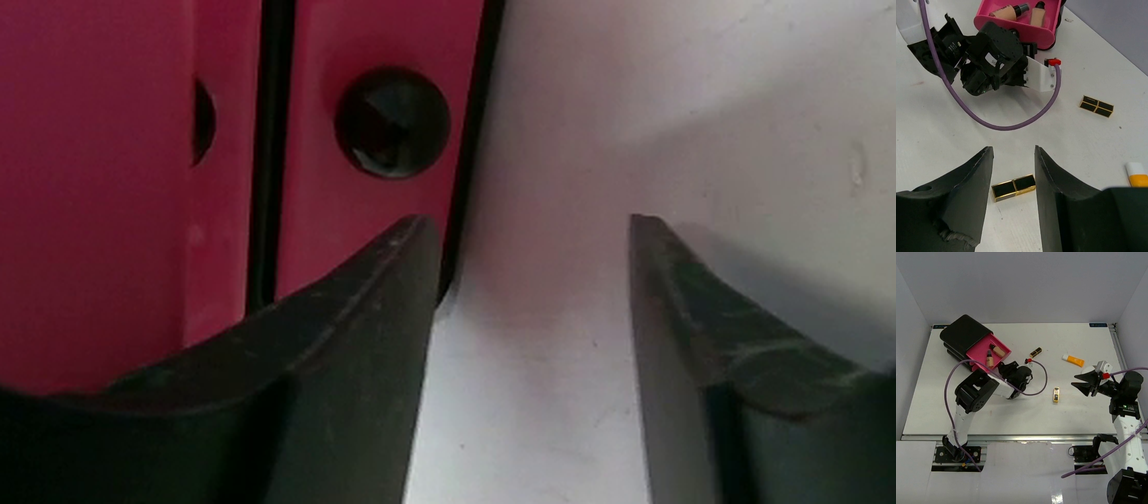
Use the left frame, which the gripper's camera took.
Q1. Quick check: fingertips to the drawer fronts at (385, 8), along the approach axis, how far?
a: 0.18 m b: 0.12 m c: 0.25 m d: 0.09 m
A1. d

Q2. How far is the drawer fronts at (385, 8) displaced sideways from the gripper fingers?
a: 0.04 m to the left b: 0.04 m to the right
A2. a

